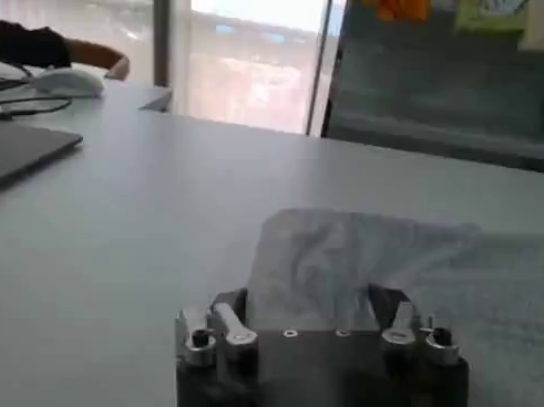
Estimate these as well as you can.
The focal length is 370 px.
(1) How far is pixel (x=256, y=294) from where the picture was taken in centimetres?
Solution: 23.1
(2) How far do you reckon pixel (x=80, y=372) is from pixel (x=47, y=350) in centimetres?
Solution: 2.3
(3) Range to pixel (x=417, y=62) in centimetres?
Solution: 138.6
